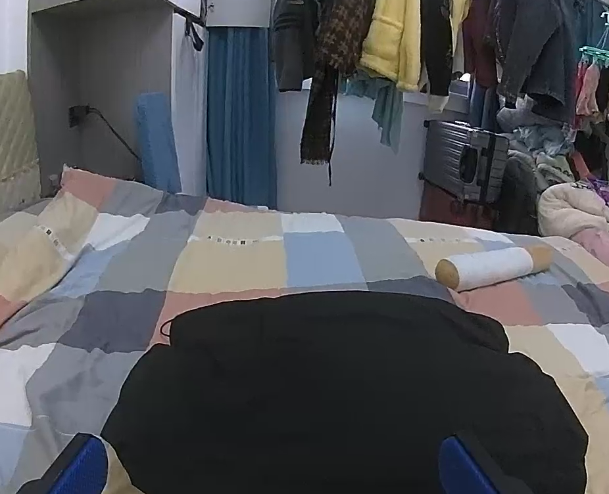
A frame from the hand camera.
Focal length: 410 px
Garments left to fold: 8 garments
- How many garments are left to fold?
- There are 8 garments left to fold.
- Tell me which of the surface at (57, 280) and the black garment @ (346, 425) sits nearer to the lens.
- Going with the black garment @ (346, 425).
- Distance of the surface at (325, 335) from camera < 70 centimetres? Yes or no?
- yes
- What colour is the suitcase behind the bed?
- Silver grey
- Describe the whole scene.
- A bedroom is seen from over a bed with a checked, multicoloured cover, where a dark piece of clothing is spread out near the camera and a white roll with tan ends lies to the right. Behind the bed, clothes hang in a row, with a suitcase and piles of clothing below them on the right. On the left there is an open grey cabinet and a blue curtain.
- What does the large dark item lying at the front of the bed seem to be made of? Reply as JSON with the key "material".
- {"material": "fabric"}
- How far back from the lens is the surface at (589, 161)?
- Maybe 192.7 centimetres.
